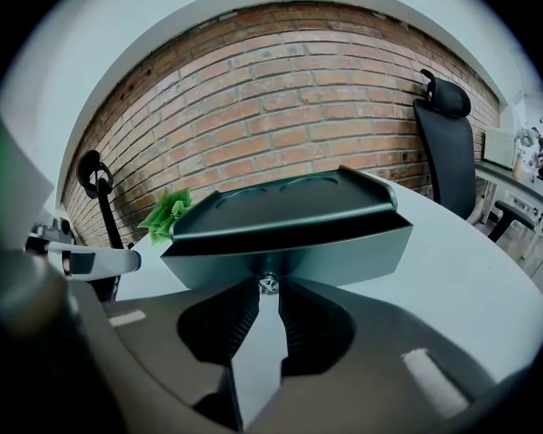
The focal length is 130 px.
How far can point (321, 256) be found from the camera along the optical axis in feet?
0.34

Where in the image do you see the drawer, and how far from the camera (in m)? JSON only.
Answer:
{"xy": [344, 253], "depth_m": 0.100}

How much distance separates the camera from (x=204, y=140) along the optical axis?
1.243 ft

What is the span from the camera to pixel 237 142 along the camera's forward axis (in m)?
0.39

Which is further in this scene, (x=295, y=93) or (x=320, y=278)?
(x=295, y=93)

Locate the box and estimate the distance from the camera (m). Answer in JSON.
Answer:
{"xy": [287, 203], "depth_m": 0.142}

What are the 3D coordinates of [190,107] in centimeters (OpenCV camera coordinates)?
(-27.5, -36.6, 32.3)

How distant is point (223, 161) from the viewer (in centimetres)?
41.5

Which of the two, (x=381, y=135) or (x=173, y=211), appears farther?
(x=381, y=135)

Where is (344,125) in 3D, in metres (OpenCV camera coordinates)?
(0.239, -0.297, 0.341)

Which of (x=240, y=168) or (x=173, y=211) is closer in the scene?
(x=173, y=211)

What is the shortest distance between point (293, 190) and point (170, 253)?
0.557 feet

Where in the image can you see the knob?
(268,281)

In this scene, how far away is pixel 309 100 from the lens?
31.4 centimetres

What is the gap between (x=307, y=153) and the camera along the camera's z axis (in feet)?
1.30

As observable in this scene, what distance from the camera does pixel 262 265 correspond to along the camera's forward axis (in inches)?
4.37

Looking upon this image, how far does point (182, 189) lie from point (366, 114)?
732mm

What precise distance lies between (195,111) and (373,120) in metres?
0.61

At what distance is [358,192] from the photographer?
128 millimetres

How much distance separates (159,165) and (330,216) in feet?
2.04
